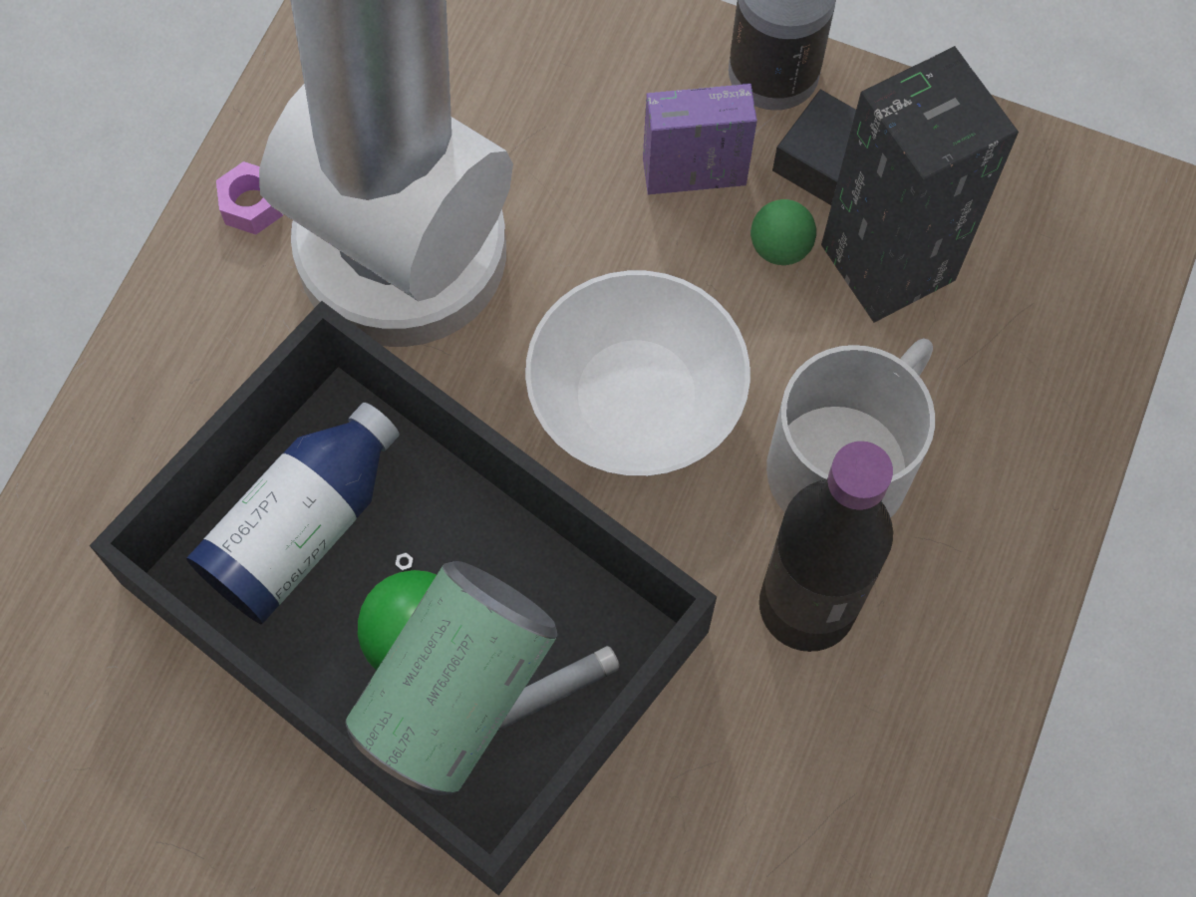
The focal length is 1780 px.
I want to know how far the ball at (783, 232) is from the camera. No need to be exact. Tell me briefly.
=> I'd estimate 114 cm.
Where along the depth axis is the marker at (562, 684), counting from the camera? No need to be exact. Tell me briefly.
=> Maybe 105 cm.
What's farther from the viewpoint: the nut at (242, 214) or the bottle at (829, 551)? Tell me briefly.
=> My answer is the nut.
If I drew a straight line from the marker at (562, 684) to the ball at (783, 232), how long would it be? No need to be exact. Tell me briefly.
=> Around 32 cm, point to point.
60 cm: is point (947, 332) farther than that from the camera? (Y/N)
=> Y
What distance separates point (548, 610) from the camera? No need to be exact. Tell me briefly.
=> I'd say 108 cm.
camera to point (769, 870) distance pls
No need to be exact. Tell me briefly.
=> It's about 103 cm away.
